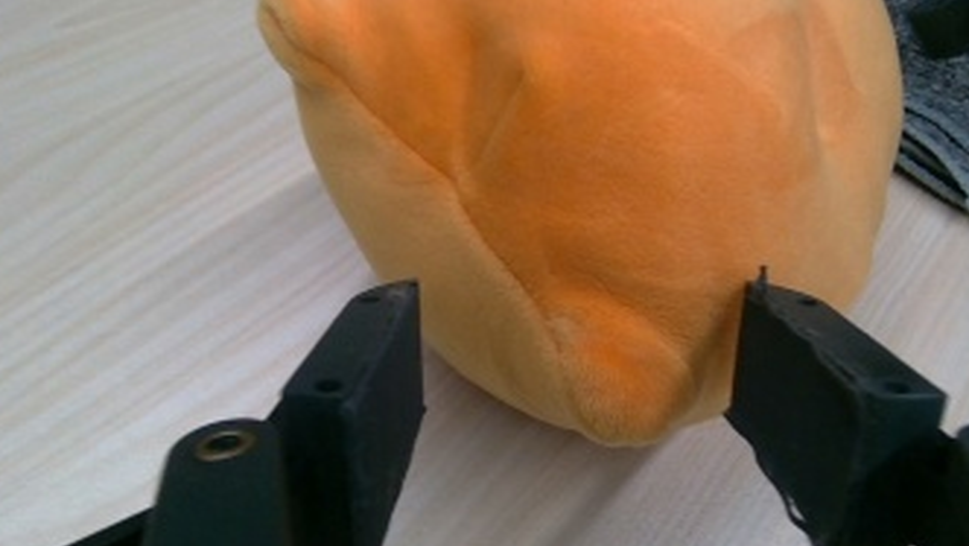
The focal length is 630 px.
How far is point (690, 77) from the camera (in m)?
0.109
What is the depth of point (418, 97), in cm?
11.7
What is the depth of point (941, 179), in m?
0.231
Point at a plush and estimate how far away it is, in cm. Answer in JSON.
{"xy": [602, 115], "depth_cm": 10.9}
